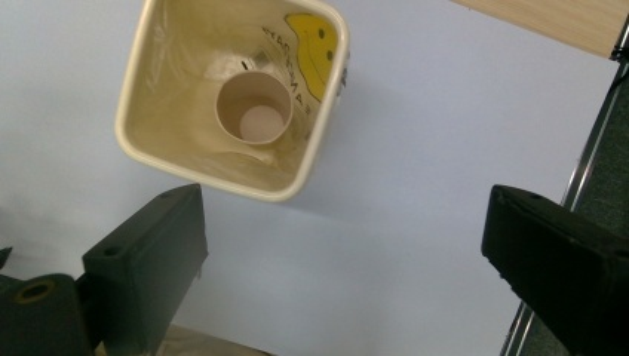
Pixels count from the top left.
- Does the cup measure less than 4.9 in from side to side? Reply YES or NO.
- YES
- Work out which of the yellow smiley and the cup is closer to the camera.
- the yellow smiley
